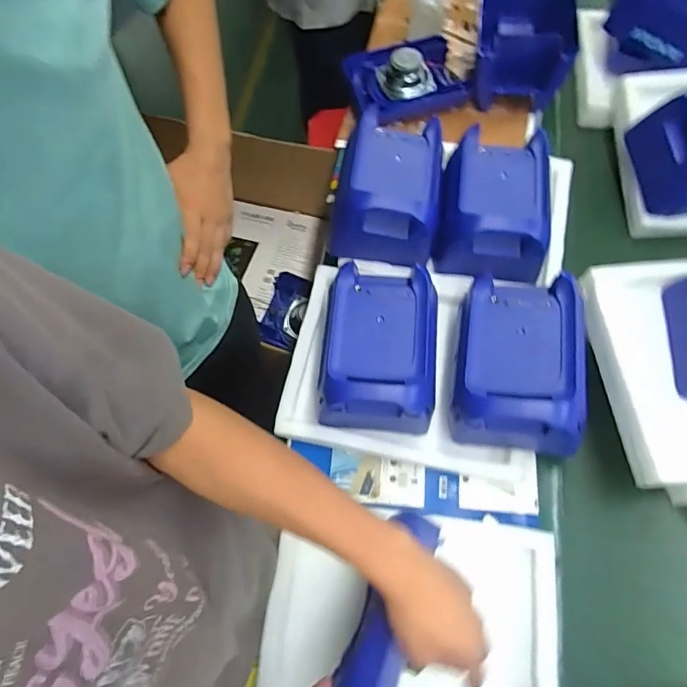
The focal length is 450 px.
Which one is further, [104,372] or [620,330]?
[620,330]

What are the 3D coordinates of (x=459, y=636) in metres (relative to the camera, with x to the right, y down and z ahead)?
(0.094, 0.240, 0.357)

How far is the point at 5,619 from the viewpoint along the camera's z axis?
0.220m

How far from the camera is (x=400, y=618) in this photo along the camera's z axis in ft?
1.151

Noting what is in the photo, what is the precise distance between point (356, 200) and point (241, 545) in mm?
483

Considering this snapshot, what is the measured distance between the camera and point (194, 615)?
14.45 inches

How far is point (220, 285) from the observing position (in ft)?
2.267

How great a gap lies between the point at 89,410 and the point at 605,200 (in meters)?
0.964

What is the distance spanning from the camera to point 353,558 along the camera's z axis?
356 millimetres

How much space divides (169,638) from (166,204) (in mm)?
451

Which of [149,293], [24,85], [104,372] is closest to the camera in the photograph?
[104,372]

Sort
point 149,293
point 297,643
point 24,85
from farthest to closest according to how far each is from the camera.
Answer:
point 297,643
point 149,293
point 24,85

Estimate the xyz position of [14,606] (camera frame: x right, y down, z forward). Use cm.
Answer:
(-16.7, 13.4, 22.2)

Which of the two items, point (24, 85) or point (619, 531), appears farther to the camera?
point (619, 531)

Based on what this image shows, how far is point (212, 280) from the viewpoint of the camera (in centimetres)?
64.0

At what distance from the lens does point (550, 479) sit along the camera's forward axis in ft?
2.136

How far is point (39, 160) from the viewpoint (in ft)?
1.233

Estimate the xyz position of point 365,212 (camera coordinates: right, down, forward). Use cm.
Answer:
(3.3, -18.9, 67.4)

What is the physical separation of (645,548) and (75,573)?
705 millimetres

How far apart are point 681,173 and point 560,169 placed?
17.8 cm

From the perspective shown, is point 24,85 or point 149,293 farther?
point 149,293

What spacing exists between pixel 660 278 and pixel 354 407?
45.5 cm

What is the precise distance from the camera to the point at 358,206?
2.197ft
